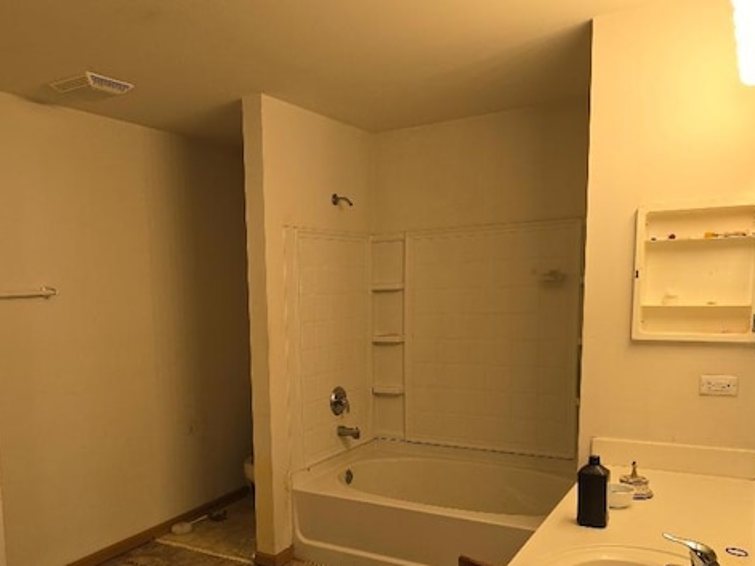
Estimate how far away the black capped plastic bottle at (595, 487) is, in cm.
196.0
